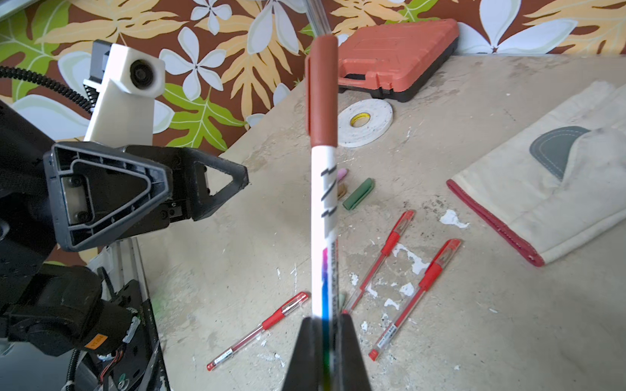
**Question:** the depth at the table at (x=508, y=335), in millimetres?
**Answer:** 220 mm

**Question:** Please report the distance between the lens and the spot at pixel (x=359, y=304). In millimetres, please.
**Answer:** 292 mm

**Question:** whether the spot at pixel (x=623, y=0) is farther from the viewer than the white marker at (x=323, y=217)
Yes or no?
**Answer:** Yes

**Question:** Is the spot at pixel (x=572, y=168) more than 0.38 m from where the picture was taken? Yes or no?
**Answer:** No

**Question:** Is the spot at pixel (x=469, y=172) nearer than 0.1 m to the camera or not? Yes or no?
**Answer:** No

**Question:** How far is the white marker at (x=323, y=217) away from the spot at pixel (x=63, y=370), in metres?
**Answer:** 0.598 m

